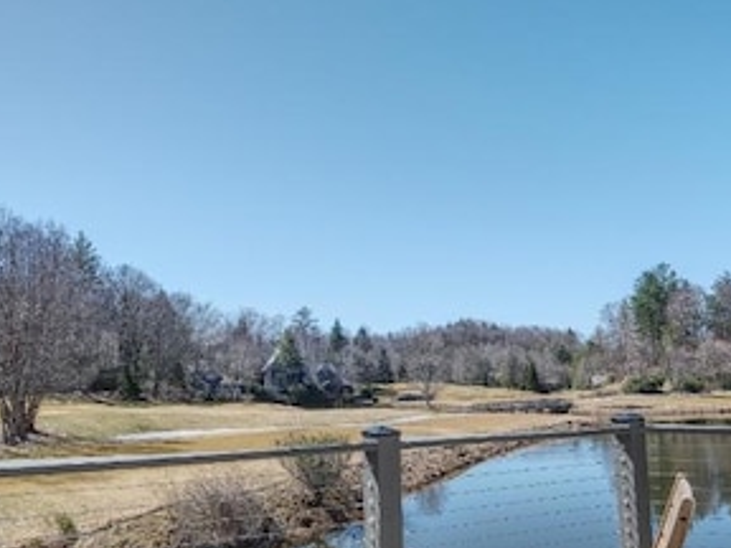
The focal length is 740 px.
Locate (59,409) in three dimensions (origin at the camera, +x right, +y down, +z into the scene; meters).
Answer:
(-13.54, 6.03, 31.87)

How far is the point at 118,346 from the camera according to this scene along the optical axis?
1606 inches

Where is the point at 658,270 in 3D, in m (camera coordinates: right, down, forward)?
(19.61, -0.12, 51.44)

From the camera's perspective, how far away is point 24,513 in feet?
36.1

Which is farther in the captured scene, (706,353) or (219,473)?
(706,353)

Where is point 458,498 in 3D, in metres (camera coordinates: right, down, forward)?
(1.91, 4.72, 15.45)

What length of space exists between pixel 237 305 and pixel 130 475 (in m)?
47.6

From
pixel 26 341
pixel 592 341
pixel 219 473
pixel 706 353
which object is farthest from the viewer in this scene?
pixel 592 341

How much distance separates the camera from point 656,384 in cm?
4324

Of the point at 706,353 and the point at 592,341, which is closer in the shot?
the point at 706,353

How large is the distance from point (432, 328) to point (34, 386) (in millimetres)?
48844

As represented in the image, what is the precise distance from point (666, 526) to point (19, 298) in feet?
78.9

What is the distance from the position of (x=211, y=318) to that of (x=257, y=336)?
5026 mm

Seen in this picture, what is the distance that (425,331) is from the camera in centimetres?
6853

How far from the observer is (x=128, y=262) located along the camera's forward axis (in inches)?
1908

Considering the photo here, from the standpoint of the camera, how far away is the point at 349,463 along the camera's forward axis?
550 inches

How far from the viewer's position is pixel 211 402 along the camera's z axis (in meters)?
43.6

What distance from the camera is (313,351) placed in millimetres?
56548

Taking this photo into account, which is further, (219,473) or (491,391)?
(491,391)

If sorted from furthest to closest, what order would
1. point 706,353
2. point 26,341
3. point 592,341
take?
point 592,341 > point 706,353 > point 26,341

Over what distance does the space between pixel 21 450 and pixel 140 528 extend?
11.7m

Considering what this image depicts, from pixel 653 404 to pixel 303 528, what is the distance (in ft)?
91.0

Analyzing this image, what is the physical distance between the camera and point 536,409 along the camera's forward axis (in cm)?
3636
